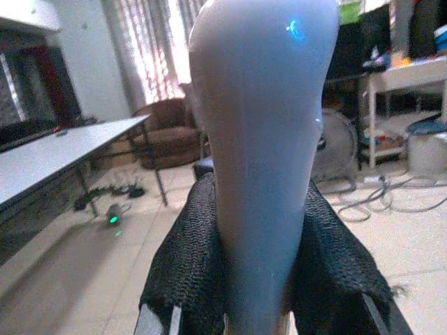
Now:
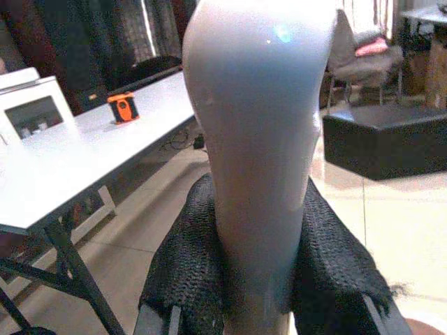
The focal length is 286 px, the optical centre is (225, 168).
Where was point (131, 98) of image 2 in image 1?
out of view
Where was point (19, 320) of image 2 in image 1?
out of view
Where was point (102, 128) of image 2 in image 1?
out of view
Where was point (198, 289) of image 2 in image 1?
on the gripper
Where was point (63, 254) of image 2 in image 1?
out of view
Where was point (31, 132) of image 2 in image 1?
out of view
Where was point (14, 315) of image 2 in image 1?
out of view
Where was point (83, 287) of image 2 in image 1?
out of view
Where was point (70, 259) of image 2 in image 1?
out of view
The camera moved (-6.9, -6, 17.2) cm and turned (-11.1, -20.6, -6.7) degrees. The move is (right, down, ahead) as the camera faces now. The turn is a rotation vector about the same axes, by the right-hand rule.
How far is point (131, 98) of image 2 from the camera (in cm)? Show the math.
In image 1: out of view, so can't triangulate
Estimated depth ≈ 88.6 cm
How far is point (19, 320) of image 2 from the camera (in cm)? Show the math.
In image 1: out of view, so can't triangulate
Estimated depth ≈ 91.0 cm
